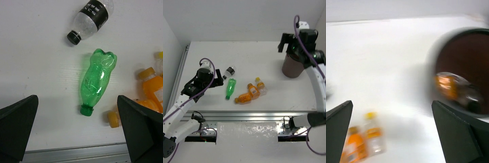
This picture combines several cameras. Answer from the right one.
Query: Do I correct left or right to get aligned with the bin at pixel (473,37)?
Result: right
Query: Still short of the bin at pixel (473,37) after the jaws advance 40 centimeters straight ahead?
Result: no
